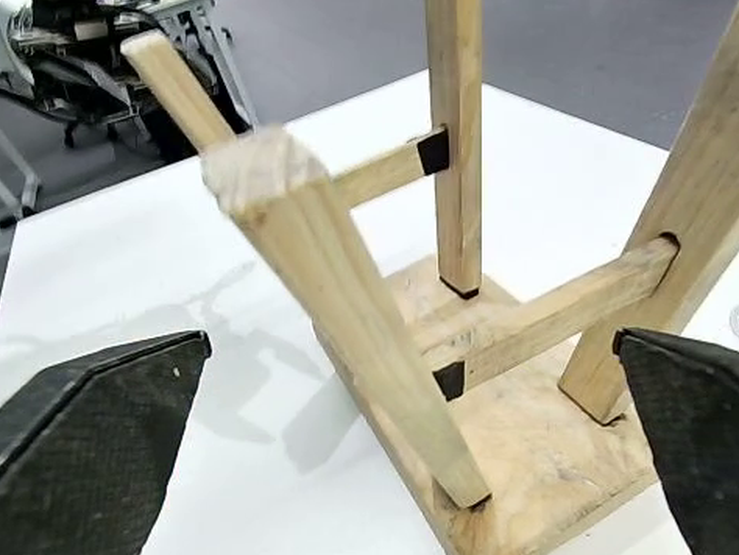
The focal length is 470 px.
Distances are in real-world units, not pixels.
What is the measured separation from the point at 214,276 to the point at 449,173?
30.8 centimetres

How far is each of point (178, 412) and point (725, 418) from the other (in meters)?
0.091

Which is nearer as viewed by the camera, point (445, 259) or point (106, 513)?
point (106, 513)

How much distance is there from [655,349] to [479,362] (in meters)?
0.068

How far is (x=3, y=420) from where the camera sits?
0.063 meters

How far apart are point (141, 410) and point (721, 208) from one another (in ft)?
0.556

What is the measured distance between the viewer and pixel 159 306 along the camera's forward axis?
48.7cm

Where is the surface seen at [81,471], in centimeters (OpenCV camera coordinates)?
(-3.8, 2.6, 6.5)

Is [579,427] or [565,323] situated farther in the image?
[579,427]

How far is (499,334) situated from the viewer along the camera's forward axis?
0.472 feet

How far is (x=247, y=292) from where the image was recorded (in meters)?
0.469

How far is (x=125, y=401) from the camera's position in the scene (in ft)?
0.248

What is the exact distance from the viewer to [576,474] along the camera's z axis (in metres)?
0.223

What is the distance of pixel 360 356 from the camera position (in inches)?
4.43

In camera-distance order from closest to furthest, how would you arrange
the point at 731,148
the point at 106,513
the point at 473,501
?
the point at 106,513 → the point at 731,148 → the point at 473,501

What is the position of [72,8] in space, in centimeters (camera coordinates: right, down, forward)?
(-19.4, -17.6, 34.5)

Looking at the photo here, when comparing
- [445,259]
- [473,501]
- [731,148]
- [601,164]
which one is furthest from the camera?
[601,164]

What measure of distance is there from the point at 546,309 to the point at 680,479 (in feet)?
0.265

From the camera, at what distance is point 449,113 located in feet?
0.841

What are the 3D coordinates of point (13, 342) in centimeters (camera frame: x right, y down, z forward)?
(-35.2, 6.6, 50.4)

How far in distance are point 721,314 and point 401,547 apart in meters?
0.276

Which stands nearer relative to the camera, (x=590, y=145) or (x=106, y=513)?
(x=106, y=513)

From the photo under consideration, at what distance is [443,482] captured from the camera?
0.189 m
